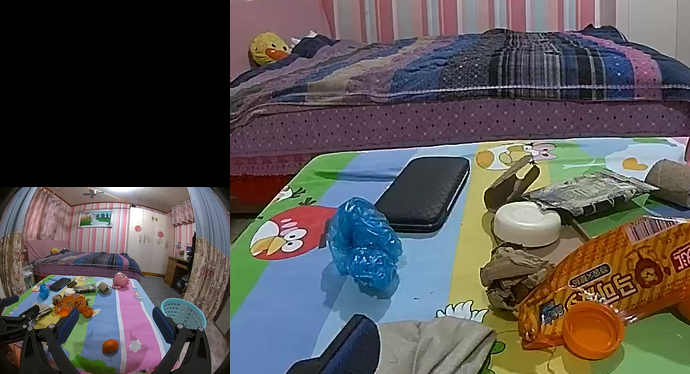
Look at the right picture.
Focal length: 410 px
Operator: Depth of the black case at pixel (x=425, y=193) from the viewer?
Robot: Depth: 44.7 centimetres.
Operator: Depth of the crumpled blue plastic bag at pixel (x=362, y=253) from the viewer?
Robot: Depth: 31.6 centimetres.
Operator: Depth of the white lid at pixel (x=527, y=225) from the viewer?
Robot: Depth: 34.7 centimetres.
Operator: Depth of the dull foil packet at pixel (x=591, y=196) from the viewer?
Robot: Depth: 37.8 centimetres.
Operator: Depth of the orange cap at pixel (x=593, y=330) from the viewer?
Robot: Depth: 24.5 centimetres.
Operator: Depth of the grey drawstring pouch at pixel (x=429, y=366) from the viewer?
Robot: Depth: 21.7 centimetres.
